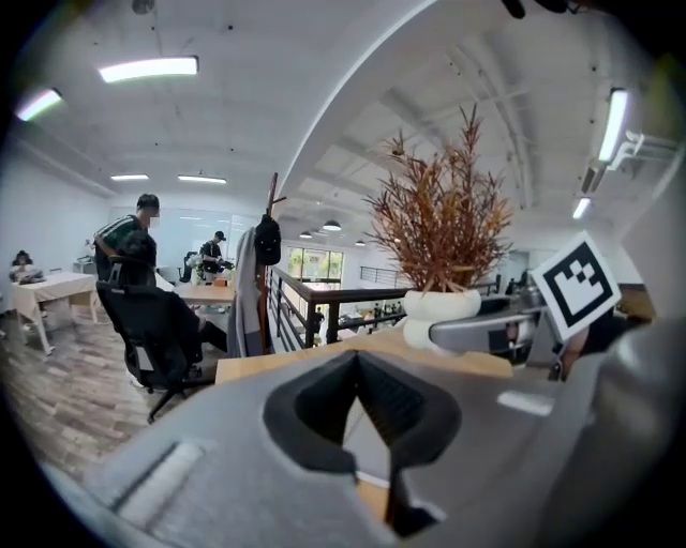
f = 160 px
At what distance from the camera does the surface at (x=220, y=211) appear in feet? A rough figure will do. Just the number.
12
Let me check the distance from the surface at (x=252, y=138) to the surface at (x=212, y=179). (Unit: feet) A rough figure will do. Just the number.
4
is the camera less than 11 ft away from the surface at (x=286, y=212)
No
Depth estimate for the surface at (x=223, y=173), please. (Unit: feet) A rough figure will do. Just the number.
11
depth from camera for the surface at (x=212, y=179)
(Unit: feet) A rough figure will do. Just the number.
9
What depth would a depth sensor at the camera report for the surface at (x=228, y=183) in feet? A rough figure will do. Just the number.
11
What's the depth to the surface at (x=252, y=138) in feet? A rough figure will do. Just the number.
8
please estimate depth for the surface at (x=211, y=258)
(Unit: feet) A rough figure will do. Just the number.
8
